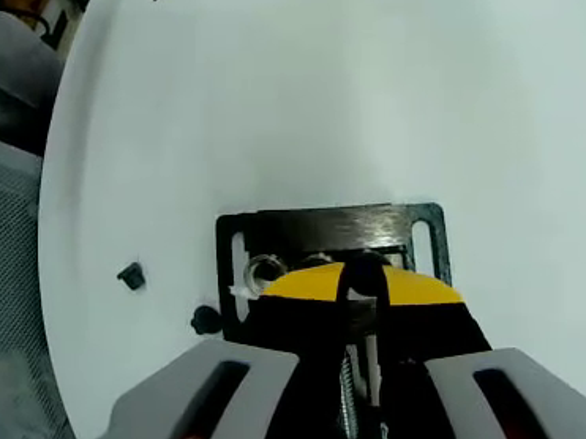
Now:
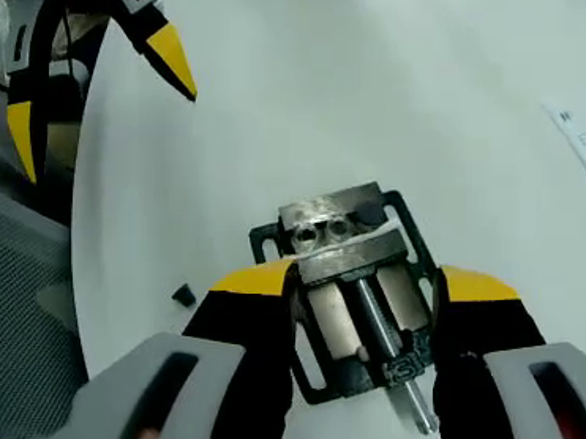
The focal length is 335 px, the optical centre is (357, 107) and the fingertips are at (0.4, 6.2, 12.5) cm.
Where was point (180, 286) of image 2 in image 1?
[130, 264]
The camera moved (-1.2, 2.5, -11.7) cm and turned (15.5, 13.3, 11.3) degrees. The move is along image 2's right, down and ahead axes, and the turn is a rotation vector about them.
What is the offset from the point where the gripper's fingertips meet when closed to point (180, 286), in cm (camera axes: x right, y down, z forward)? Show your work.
In image 1: (130, 264)
Lens distortion: too large to triangulate
Depth by eye ≈ 21.2 cm
Right of the camera ≈ -14.1 cm
Down from the camera ≈ 14.3 cm
From the fingertips = (right, down, depth) − fingertips = (-14.1, 14.3, 21.2) − (0.4, 6.2, 12.5) = (-14.5, 8.1, 8.7) cm
Between the fingers? no
